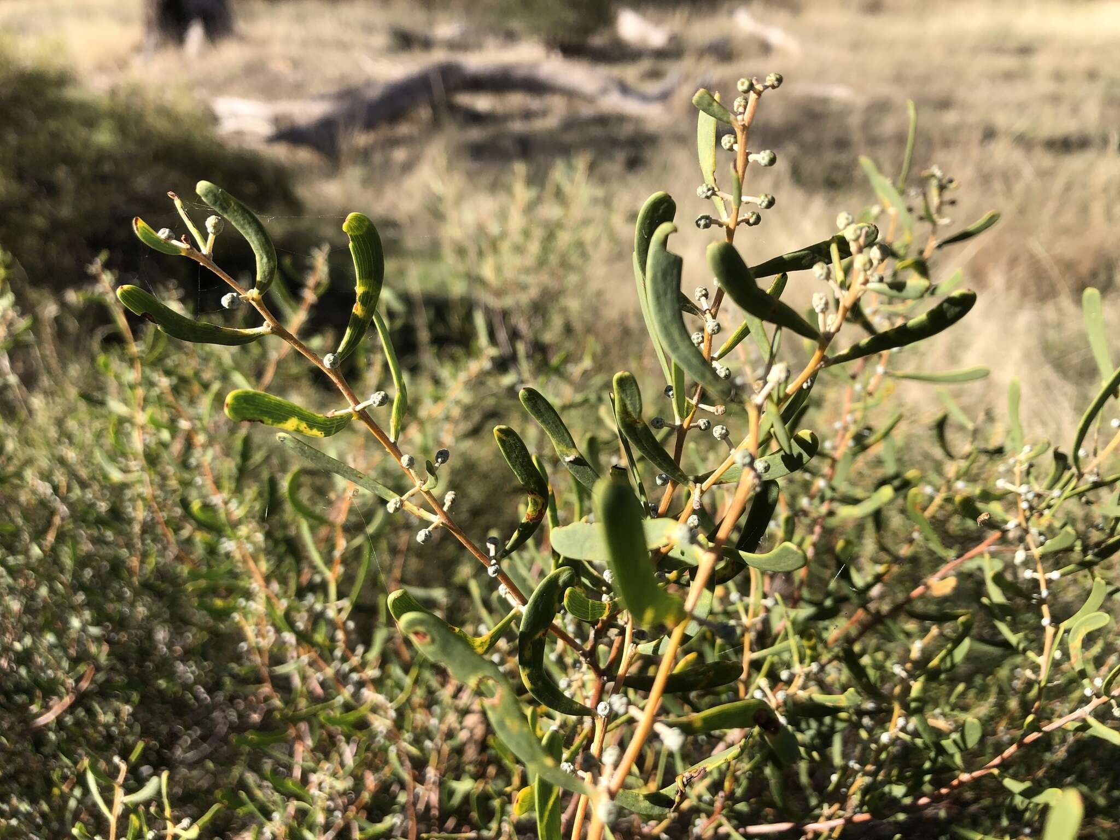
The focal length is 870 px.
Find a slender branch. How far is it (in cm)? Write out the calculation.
Pixel: (378, 432)
Edge pixels: (190, 248), (596, 671)
Size in the image = √((596 − 190)² + (671 − 248)²) = 586 px
Physical size ≈ 11.3 cm
Depth = focal length × physical size ÷ size in the image = 870 × 11.3 ÷ 586 = 16.8 cm
